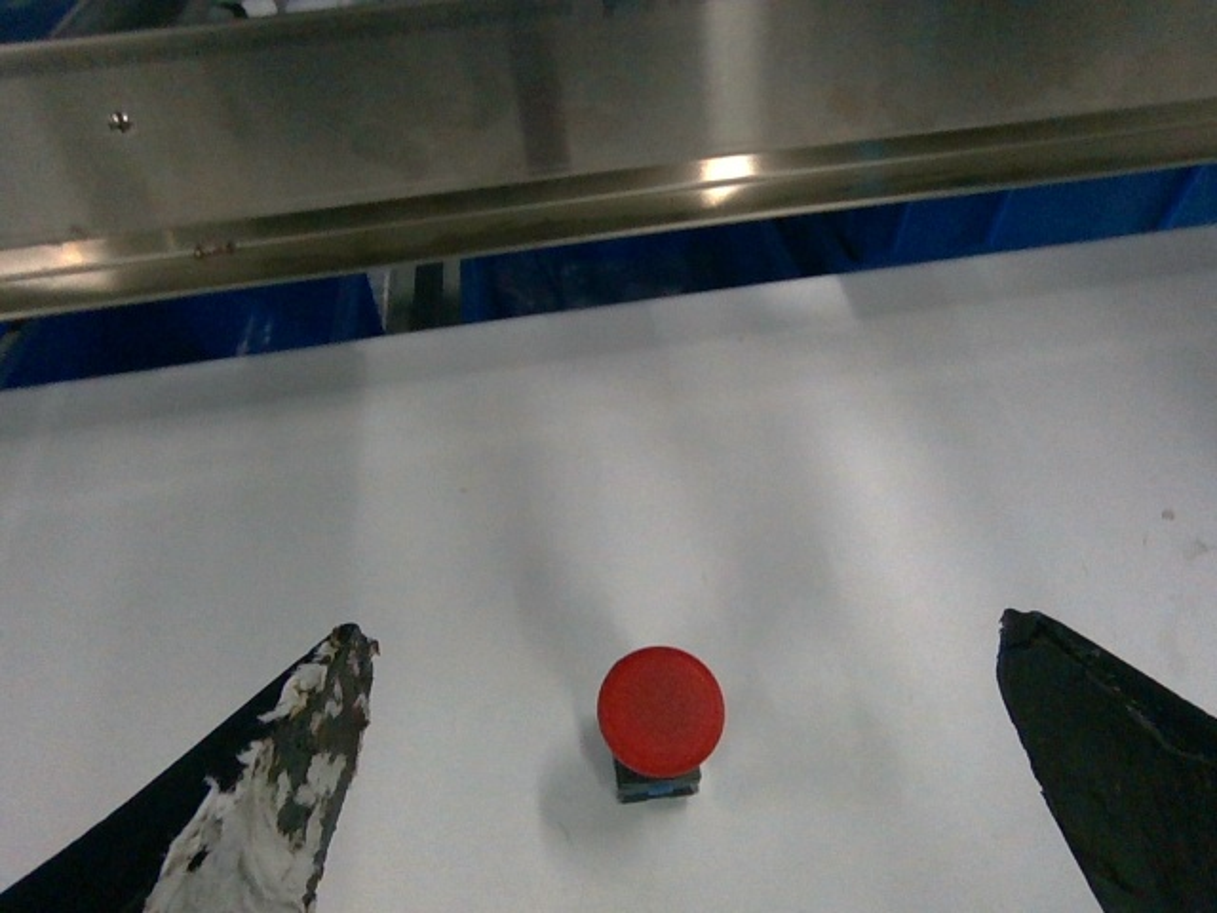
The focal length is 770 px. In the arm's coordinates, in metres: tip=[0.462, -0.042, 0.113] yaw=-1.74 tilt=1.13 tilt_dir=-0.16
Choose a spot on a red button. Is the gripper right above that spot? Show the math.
Red button: at (660, 708)
Going straight down, the gripper lands at: (679, 861)
Error right in the picture ≈ -0.004 m
Error up in the picture ≈ 0.032 m
Picture right, in the arm's axes = (cos(yaw), sin(yaw)) = (cos(-1.74), sin(-1.74)) = (-0.168, -0.986)
Picture up, in the arm's axes = (-sin(yaw), cos(yaw)) = (0.986, -0.168)
Move = error right × picture right + error up × picture up = -0.004 × (-0.168, -0.986) + 0.032 × (0.986, -0.168) = (0.032, -0.001) m
Target = tip + move = (0.462, -0.042) + (0.032, -0.001) = (0.494, -0.043) m
Distance to move = √(0.032² + (-0.001)²) = 0.032 m
Lined up (within 0.02 m)? 0.032 ≥ 0.02, so no
